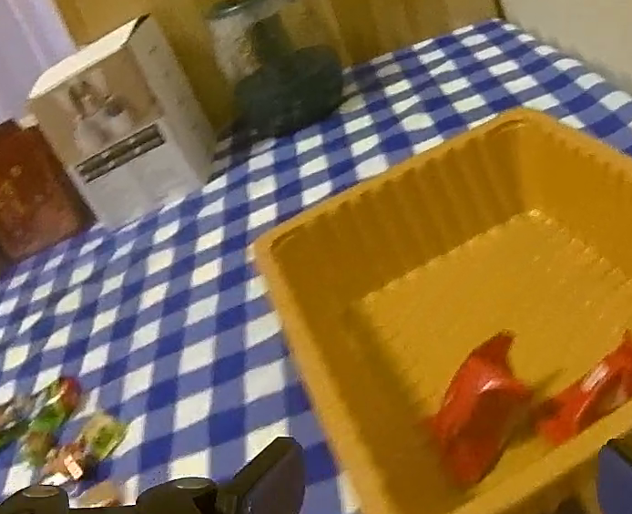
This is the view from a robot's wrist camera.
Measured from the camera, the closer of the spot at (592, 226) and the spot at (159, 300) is the spot at (592, 226).
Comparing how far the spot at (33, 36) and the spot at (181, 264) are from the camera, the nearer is the spot at (181, 264).
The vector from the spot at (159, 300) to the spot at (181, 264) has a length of 4.6 cm.
